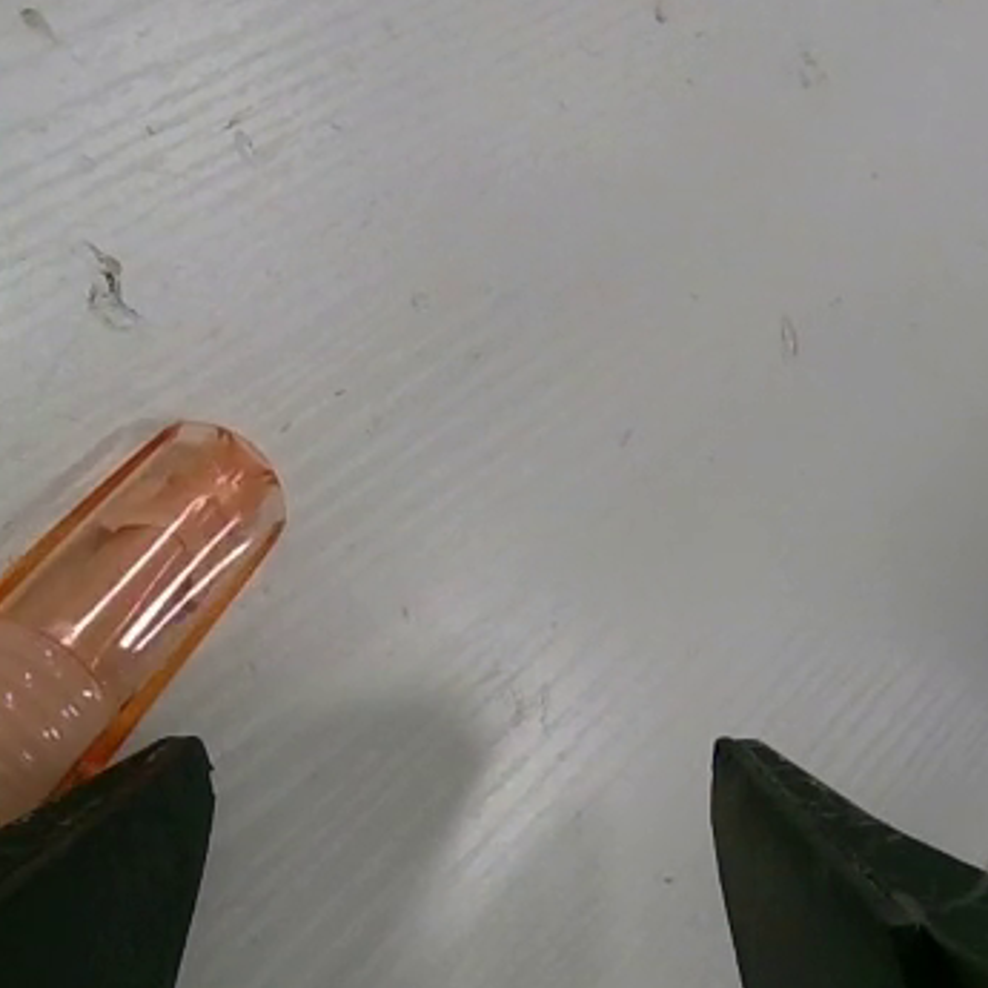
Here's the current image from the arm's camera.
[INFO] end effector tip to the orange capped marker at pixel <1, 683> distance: 2.2 inches
